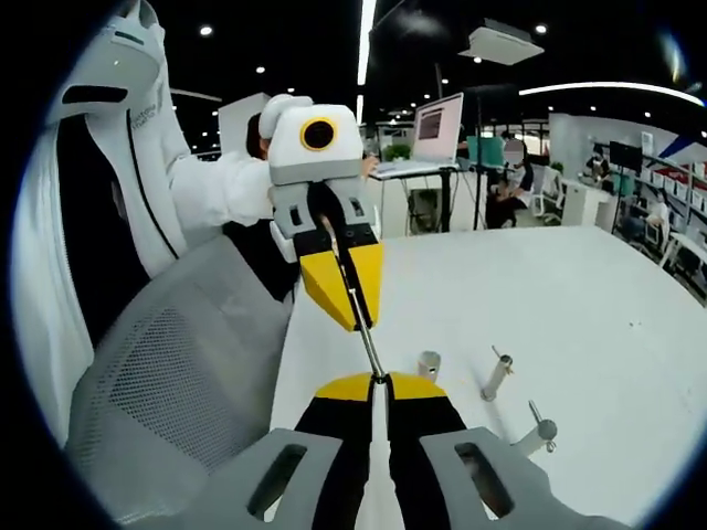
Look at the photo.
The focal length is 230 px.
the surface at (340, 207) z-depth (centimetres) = 17.2
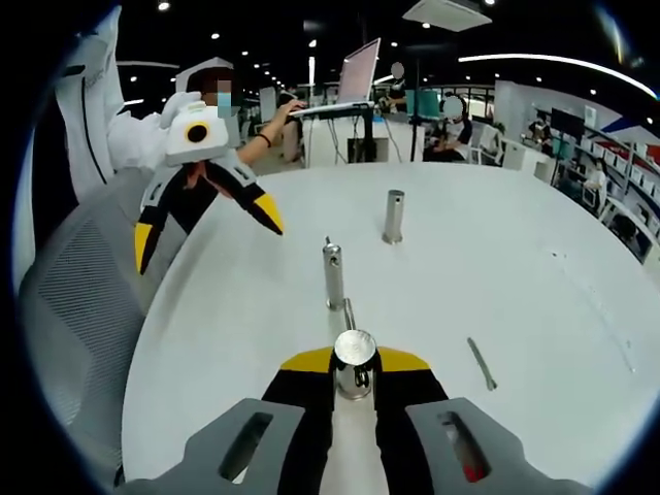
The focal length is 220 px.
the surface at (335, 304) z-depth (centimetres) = 18.7
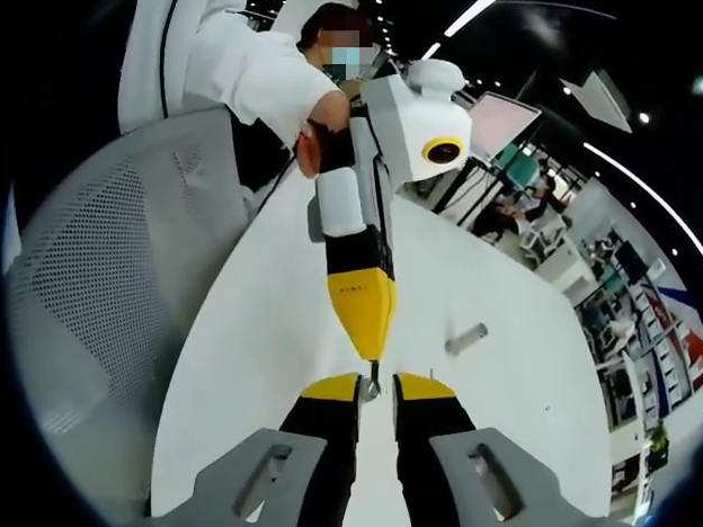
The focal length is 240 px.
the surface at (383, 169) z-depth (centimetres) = 15.7
